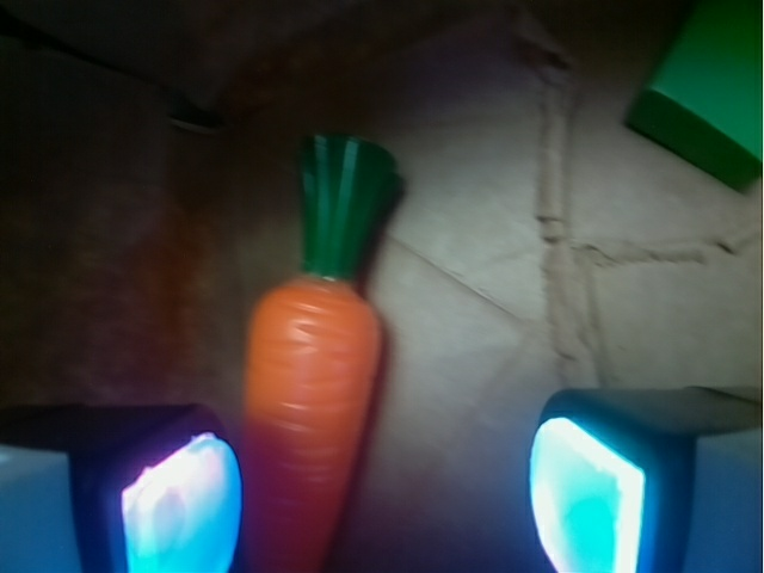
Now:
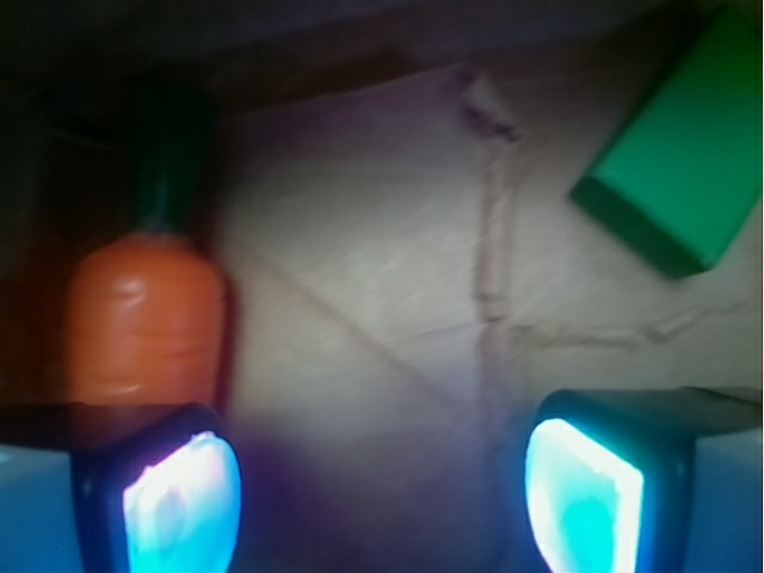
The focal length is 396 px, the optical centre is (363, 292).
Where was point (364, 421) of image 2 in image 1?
[438, 342]
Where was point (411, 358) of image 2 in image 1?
[479, 282]
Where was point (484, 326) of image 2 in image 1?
[546, 247]
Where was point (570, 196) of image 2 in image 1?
[626, 120]
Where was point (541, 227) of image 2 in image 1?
[600, 151]
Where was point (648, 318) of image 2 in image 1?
[715, 230]
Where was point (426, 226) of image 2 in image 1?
[487, 160]
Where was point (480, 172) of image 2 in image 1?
[536, 105]
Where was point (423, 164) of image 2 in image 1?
[481, 104]
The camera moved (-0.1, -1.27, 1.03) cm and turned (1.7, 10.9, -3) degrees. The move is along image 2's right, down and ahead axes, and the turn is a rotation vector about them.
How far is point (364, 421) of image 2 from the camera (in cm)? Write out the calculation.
Match in image 1: (438, 342)
Lens distortion: small
With the camera's turn undone = (438, 342) rotated by (-1.7, -10.9, 3) degrees = (359, 355)
Parallax in y = 355 - 421 = -66 px
Pixels from centre = 355 - 292 = 63 px
Depth = (focal length * move down - pixels from centre * move ahead) / parallax = (396 * (-1.27) - 63 * 1.03) / (-66) = (-502.92 - 64.89) / (-66) = -567.81 / (-66) = 8.6 cm
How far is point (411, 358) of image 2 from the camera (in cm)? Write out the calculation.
Match in image 1: (479, 282)
Lens distortion: small
With the camera's turn undone = (479, 282) rotated by (-1.7, -10.9, 3) degrees = (401, 298)
Parallax in y = 298 - 358 = -60 px
Pixels from centre = 298 - 292 = 6 px
Depth = (focal length * move down - pixels from centre * move ahead) / parallax = (396 * (-1.27) - 6 * 1.03) / (-60) = (-502.92 - 6.18) / (-60) = -509.1 / (-60) = 8.5 cm
